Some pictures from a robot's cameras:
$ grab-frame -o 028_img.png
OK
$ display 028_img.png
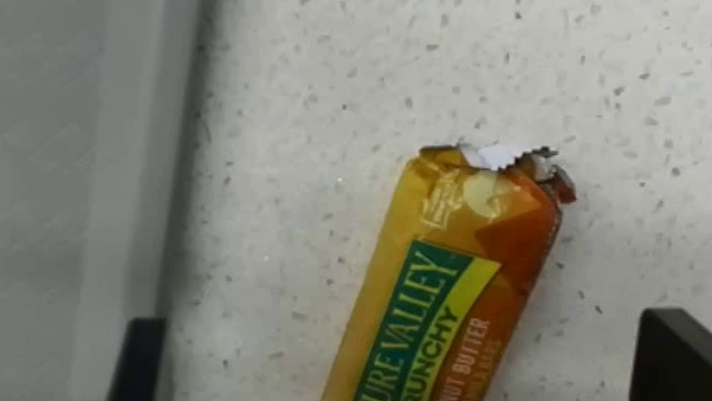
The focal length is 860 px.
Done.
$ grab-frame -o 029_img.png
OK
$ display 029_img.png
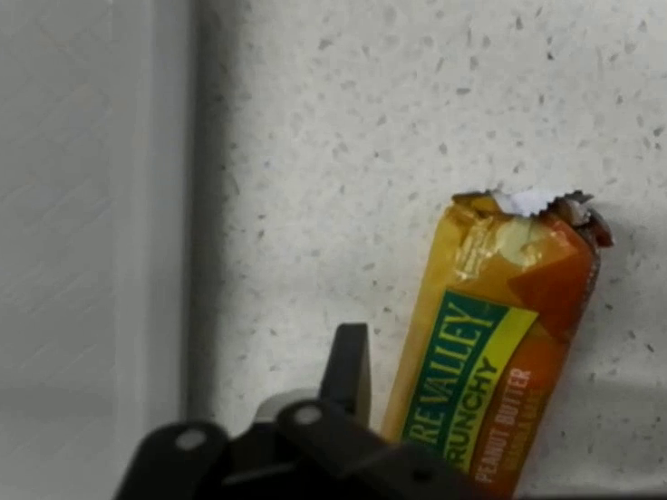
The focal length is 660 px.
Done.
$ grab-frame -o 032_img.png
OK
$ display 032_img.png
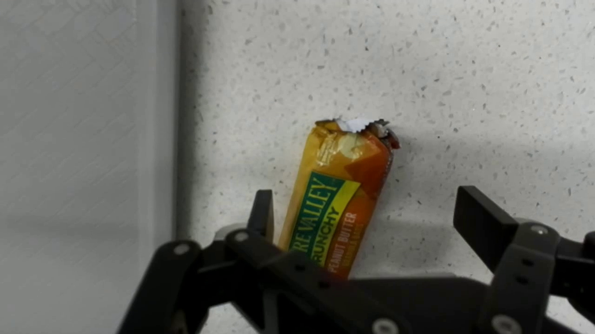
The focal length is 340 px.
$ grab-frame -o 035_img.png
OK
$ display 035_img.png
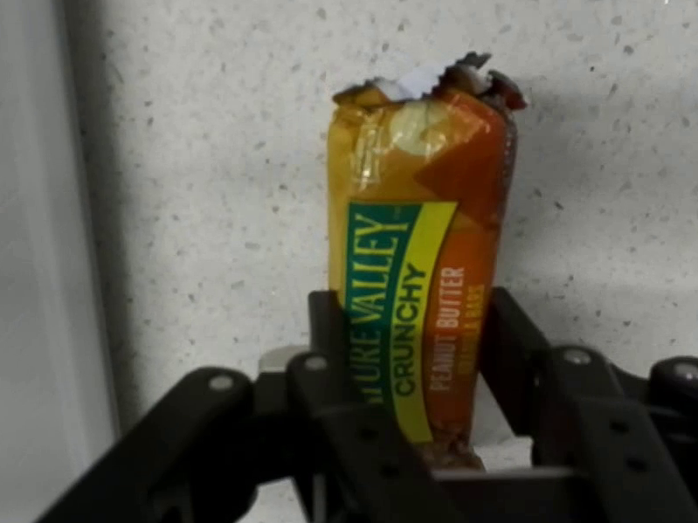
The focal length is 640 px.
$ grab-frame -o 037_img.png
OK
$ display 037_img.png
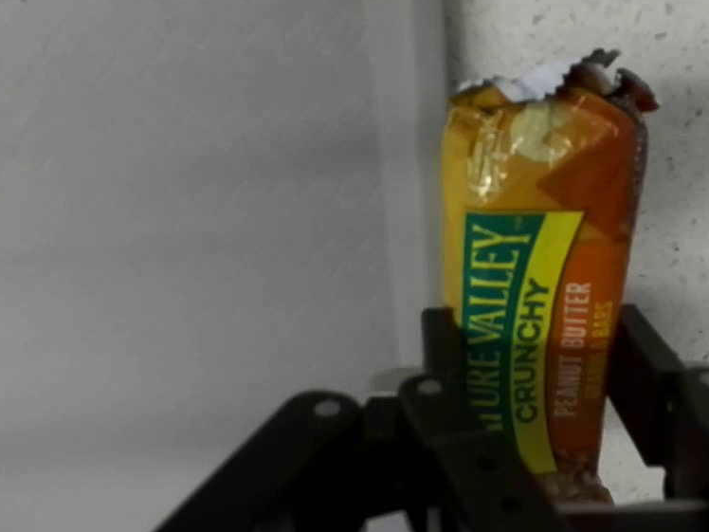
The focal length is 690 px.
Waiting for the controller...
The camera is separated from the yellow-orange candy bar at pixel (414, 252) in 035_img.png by 14.4 centimeters.
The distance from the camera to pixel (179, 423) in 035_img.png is 10.5 centimeters.
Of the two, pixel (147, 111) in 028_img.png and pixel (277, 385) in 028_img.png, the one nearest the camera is pixel (147, 111) in 028_img.png.
